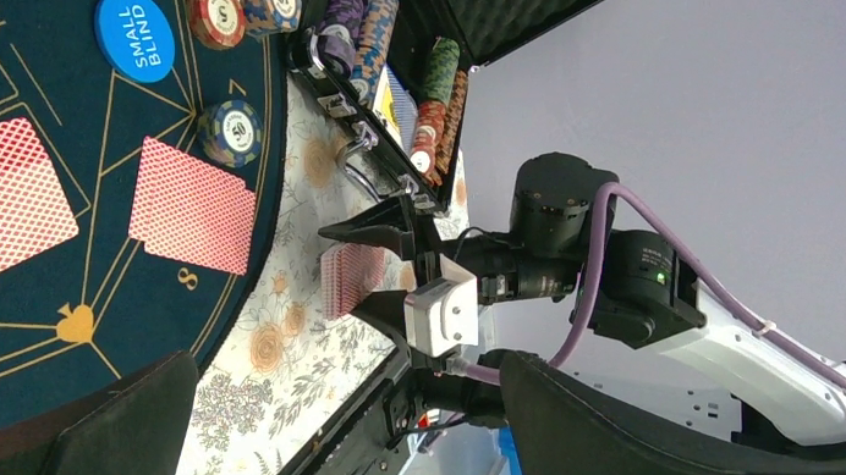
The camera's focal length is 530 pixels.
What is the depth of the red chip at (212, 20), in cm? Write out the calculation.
Real size: about 3.9 cm
Opposite edges: (188, 20), (245, 20)
Size in the image = 245 - 188 = 57 px
Distance from the camera = focal length * real size / size in the image = 530 * 3.9 / 57 = 36.3 cm
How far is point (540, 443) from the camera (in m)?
0.118
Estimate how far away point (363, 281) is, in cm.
48.4
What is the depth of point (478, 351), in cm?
90.7
